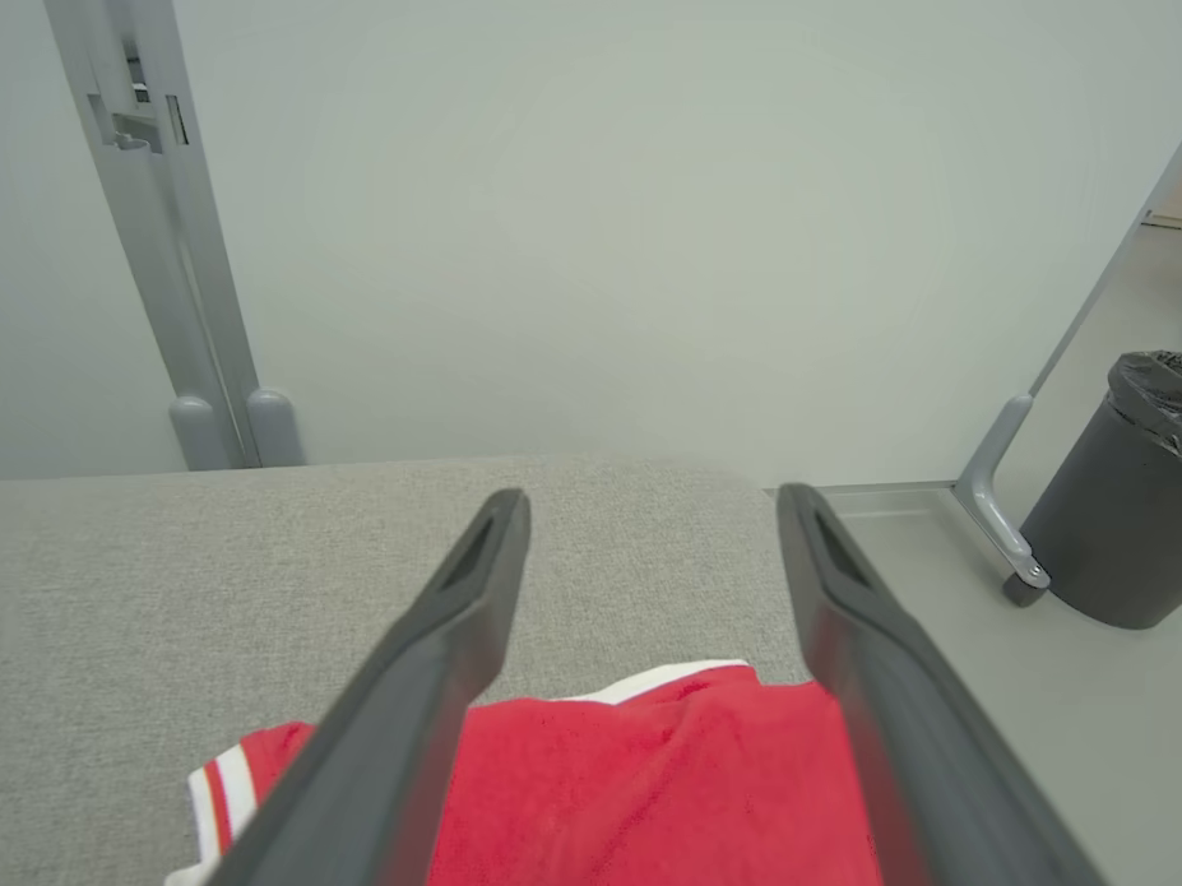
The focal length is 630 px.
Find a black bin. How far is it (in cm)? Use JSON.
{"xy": [1167, 522], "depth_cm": 81.2}
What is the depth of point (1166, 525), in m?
0.82
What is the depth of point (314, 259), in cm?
55.9
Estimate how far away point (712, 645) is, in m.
0.33
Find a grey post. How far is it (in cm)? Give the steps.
Pixel: (153, 228)
Edge pixels: (122, 246), (219, 218)
Size in the image = √((219 - 122)² + (246 - 218)²) = 101 px
True size ≈ 8.1 cm
Distance from the camera = focal length × true size / size in the image = 630 × 8.1 / 101 = 50.5 cm
